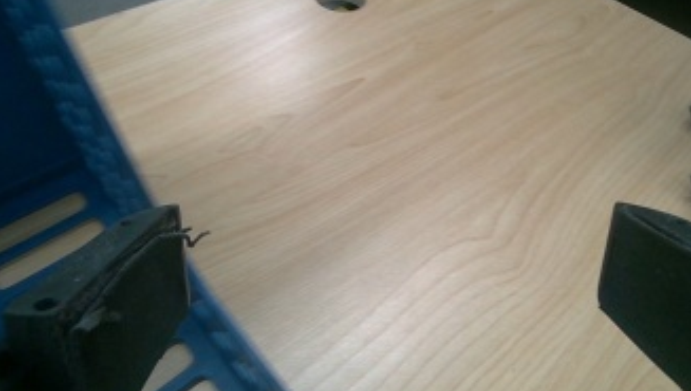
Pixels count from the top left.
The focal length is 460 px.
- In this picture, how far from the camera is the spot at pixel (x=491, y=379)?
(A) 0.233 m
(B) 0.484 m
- (A)
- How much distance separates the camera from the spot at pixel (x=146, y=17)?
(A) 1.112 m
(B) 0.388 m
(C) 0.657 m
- (B)
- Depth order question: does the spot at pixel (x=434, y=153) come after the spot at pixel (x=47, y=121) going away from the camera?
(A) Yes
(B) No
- (A)
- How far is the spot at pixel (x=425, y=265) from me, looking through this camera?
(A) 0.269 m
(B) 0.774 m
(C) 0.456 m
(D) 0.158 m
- (A)
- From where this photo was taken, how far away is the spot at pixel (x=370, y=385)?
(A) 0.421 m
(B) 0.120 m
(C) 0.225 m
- (C)
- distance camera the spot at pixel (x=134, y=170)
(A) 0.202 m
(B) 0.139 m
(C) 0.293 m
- (B)
